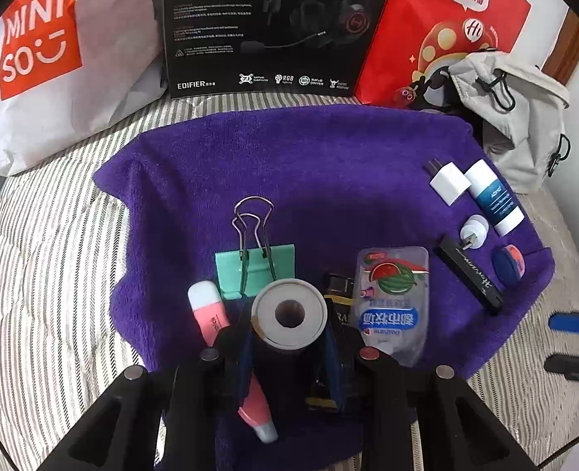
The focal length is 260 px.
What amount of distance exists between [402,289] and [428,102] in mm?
278

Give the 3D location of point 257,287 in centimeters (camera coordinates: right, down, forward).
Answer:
(-1.7, 2.7, 13.1)

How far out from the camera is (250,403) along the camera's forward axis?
0.317ft

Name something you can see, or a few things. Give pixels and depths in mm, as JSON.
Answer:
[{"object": "tape roll", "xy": [290, 314], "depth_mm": 107}, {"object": "purple towel", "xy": [313, 169], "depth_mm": 188}]

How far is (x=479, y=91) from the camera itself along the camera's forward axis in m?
0.186

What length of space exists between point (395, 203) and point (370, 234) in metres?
0.042

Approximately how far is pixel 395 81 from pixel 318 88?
0.301ft

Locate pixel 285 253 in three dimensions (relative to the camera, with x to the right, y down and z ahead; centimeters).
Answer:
(-0.2, 0.9, 13.0)

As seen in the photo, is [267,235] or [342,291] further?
[267,235]

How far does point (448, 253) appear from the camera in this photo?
0.160 metres

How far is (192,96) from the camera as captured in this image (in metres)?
0.226

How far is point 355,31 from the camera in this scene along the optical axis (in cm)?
19.1

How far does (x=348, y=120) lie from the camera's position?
19.2cm

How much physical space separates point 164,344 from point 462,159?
32.3 cm

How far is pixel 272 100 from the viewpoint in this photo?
0.241 m

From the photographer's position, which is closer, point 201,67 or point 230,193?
point 230,193

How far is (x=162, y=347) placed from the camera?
0.089m
